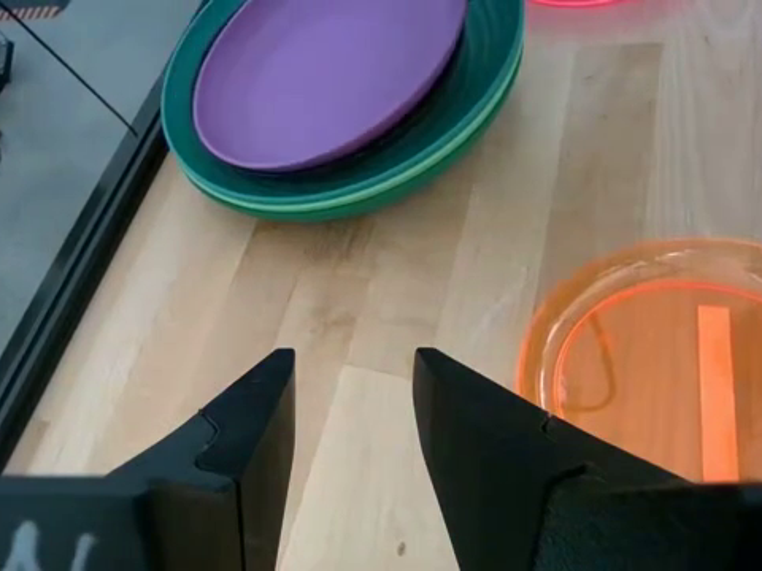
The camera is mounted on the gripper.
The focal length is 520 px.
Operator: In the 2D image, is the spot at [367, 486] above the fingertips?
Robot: No.
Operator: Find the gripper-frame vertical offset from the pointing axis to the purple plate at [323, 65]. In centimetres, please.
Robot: 8.1 centimetres up.
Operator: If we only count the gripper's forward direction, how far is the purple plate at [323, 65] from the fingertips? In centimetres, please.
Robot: 29.9 centimetres.
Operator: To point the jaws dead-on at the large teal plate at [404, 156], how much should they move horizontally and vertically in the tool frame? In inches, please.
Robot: 1.7 inches right, 1.1 inches up.
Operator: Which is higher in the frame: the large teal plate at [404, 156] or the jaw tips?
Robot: The large teal plate at [404, 156].
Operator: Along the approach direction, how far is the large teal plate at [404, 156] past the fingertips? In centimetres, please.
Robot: 20.6 centimetres.
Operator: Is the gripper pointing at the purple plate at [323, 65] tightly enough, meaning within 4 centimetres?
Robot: No.
